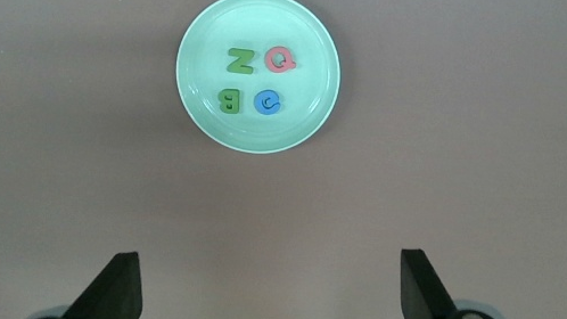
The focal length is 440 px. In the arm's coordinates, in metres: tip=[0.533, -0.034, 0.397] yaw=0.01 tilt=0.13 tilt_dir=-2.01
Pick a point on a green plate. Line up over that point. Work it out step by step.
Green plate: at (257, 66)
Spot straight below the gripper: (304, 72)
Offset right in the image: about -0.059 m
Offset up in the image: about 0.008 m
Image right, in the arm's axes = (cos(yaw), sin(yaw)) = (cos(0.01), sin(0.01)) = (1.000, 0.010)
Image up, in the arm's axes = (-sin(yaw), cos(yaw)) = (-0.010, 1.000)
Move = offset right * image right + offset up * image up = -0.059 * (1.000, 0.010) + 0.008 * (-0.010, 1.000) = (-0.059, 0.007) m
New position = tip + move = (0.533, -0.034) + (-0.059, 0.007) = (0.474, -0.027) m
Distance to move = sqrt((-0.059)^2 + 0.007^2) = 0.059 m
Already lined up (within 0.02 m)? 0.059 >= 0.02, so no
